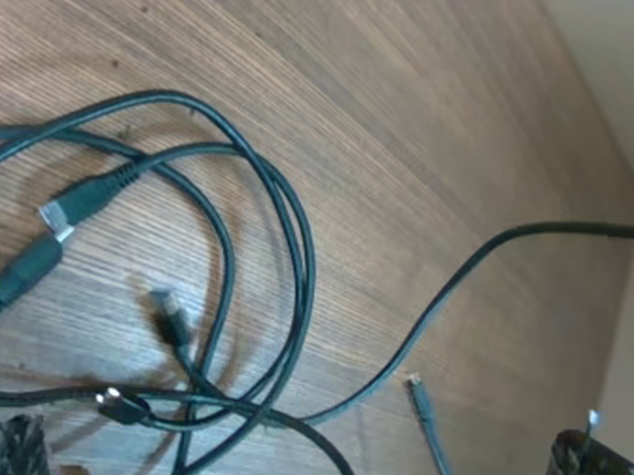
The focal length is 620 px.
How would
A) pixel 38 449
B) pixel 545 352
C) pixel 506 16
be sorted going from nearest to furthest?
pixel 38 449 → pixel 506 16 → pixel 545 352

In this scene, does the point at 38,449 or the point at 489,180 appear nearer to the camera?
the point at 38,449

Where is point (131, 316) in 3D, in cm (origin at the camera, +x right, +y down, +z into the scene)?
(-9.0, 3.9, 29.6)

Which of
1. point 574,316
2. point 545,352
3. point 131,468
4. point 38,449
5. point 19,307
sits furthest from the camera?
point 574,316

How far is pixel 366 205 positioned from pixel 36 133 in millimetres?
231

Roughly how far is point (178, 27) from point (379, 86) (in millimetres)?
164

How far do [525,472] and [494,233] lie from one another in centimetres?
30.8

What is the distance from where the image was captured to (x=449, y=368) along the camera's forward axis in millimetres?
540

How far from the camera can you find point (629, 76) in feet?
2.18

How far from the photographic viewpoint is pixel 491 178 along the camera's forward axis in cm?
55.6

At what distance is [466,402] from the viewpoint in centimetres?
57.2

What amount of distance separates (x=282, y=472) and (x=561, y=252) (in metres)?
0.45

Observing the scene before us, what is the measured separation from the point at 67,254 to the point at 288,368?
0.504ft

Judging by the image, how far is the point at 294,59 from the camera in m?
0.36

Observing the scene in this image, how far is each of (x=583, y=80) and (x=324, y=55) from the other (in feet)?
1.44

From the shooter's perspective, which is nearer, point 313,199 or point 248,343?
point 248,343

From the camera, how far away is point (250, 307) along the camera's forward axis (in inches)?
13.94

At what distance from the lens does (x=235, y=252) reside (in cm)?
34.1

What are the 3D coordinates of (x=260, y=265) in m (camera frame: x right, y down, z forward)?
(-0.033, 0.017, 0.357)

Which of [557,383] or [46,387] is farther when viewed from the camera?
[557,383]

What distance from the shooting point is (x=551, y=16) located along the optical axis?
60.7 centimetres

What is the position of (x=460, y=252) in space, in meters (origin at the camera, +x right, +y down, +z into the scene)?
(0.123, 0.013, 0.530)

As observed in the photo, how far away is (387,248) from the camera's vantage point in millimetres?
448
